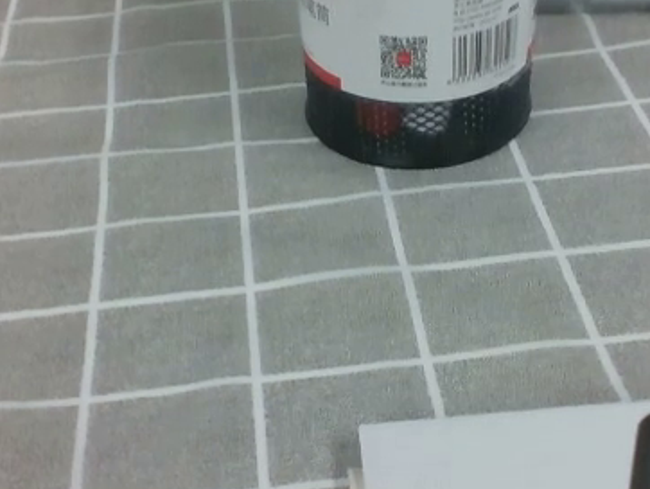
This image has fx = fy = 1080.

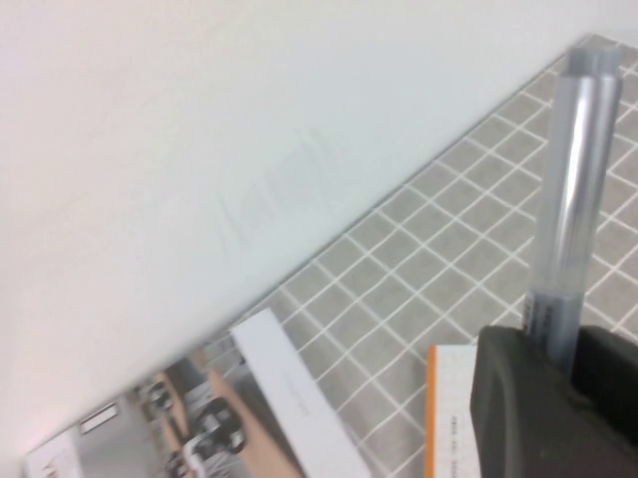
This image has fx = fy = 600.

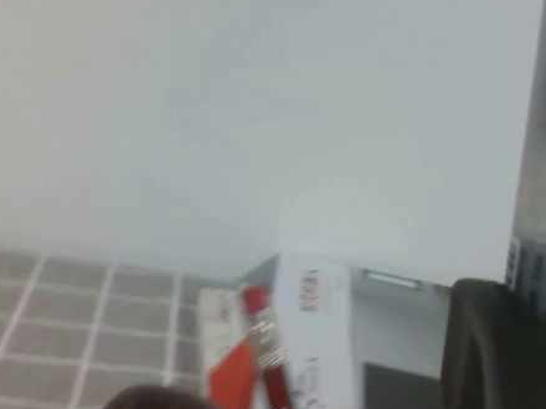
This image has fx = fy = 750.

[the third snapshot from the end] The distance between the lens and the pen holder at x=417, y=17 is 34.3 cm.
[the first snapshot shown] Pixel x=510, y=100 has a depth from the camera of 37.6 cm.
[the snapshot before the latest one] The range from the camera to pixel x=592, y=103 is 9.8 cm.
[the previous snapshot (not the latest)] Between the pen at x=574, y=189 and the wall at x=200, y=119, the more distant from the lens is the wall.
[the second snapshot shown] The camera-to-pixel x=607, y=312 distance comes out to 54.3 cm.
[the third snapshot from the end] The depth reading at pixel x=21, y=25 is 47.9 cm.
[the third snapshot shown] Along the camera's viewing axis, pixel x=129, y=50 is 49.5 cm out.
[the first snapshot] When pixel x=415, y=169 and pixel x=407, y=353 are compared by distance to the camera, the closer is pixel x=407, y=353.
